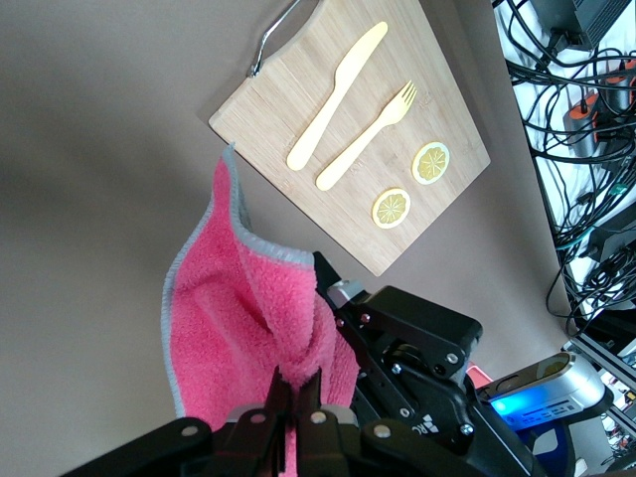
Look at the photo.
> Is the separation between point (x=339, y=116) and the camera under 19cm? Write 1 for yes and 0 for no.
0
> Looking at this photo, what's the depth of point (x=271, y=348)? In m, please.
0.165
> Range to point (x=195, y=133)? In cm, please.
37.0
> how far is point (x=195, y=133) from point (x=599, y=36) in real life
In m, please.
0.520
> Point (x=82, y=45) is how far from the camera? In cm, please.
29.9
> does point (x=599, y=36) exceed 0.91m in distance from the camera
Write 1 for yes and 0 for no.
0
